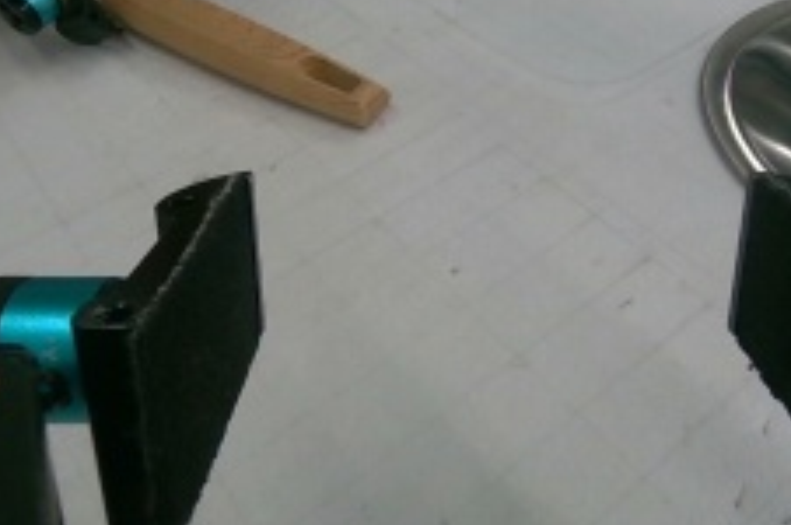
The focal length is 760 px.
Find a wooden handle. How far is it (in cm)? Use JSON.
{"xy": [169, 15], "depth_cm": 26.6}
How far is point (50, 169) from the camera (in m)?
0.24
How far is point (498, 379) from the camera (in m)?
0.18
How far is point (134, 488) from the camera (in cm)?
7.3
